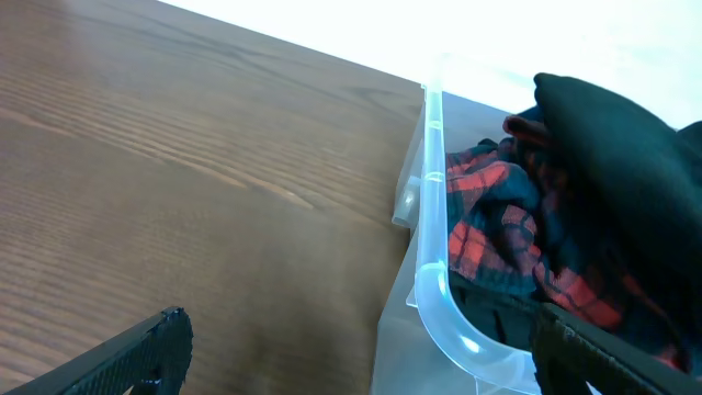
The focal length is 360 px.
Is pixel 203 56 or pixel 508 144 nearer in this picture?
pixel 508 144

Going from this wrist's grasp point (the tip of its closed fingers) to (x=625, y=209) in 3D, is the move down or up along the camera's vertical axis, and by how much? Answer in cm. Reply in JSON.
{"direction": "up", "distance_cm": 2.8}

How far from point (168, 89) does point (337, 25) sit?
28.3 cm

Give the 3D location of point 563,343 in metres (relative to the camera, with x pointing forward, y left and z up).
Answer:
(0.075, -0.045, -0.031)

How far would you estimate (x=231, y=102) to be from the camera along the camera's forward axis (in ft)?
1.343

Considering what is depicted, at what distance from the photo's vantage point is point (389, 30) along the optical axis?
1.802 ft

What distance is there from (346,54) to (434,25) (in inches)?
5.72

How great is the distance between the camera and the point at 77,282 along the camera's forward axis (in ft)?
0.730

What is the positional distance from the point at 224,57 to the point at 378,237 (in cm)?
34.2

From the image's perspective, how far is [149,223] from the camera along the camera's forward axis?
0.267 m

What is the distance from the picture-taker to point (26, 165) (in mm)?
275

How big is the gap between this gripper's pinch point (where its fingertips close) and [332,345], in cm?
15.6

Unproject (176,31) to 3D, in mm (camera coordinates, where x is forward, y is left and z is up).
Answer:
(501, 252, 237)

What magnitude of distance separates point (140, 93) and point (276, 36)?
0.273 m

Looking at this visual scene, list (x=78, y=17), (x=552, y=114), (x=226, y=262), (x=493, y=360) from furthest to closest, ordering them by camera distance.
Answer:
(x=78, y=17)
(x=226, y=262)
(x=552, y=114)
(x=493, y=360)

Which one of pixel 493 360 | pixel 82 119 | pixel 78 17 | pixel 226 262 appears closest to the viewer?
pixel 493 360

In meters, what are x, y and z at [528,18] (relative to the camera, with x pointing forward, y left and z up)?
(0.511, -0.253, 0.261)

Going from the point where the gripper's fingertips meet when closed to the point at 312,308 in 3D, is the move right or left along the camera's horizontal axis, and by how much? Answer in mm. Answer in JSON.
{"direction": "left", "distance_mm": 28}

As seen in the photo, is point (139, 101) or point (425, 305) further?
point (139, 101)

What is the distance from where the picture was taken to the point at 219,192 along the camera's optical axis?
0.307m

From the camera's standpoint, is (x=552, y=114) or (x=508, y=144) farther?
(x=508, y=144)

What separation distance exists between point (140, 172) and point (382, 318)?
0.232 metres

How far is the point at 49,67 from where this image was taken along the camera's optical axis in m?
0.370

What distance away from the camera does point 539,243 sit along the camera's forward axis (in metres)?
0.213

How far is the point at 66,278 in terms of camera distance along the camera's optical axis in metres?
0.222

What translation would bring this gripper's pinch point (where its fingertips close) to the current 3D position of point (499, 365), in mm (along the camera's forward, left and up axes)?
(20, -48, -21)

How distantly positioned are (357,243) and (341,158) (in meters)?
0.116
